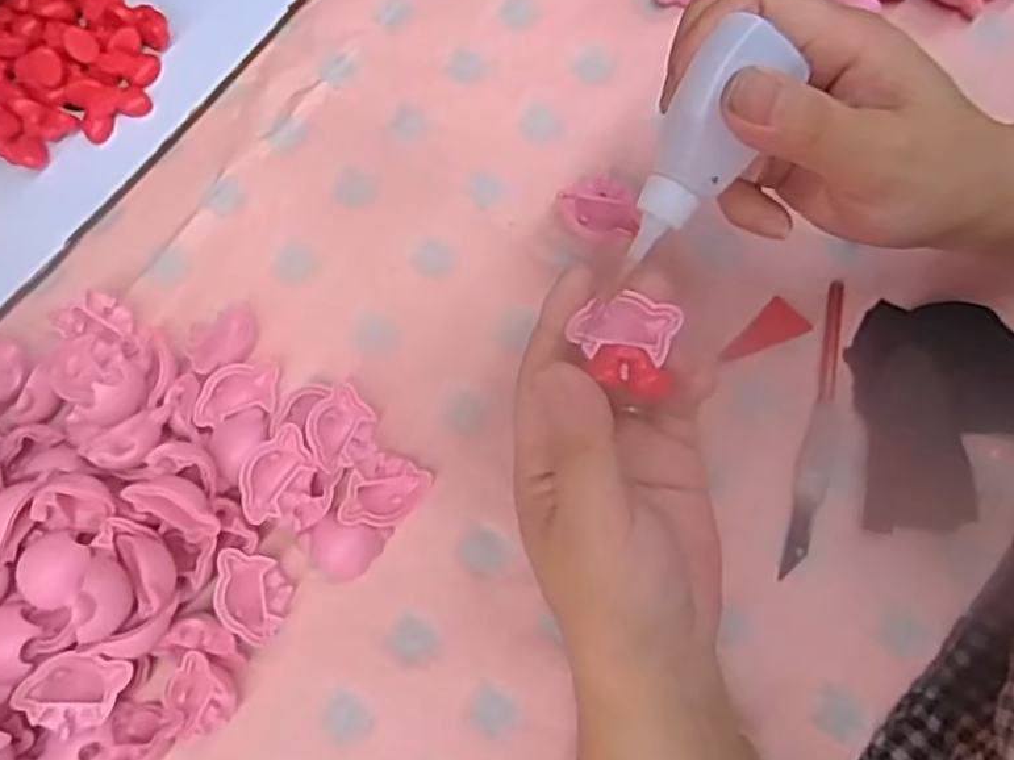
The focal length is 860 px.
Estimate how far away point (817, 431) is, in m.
0.341
